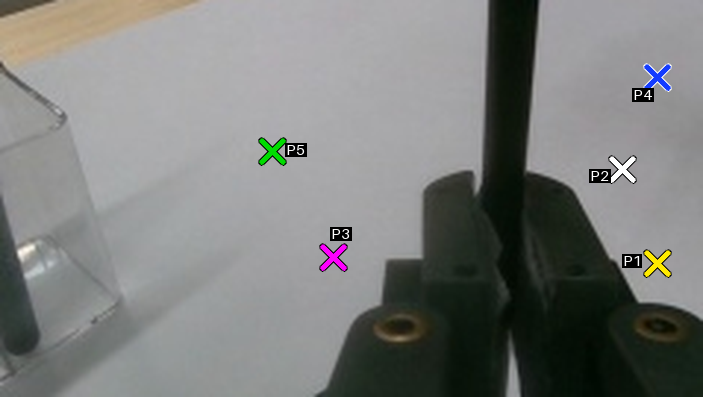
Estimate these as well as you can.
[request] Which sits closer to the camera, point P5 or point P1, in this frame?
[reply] Point P1.
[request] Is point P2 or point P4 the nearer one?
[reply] Point P2.
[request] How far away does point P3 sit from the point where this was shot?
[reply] Around 276 mm.
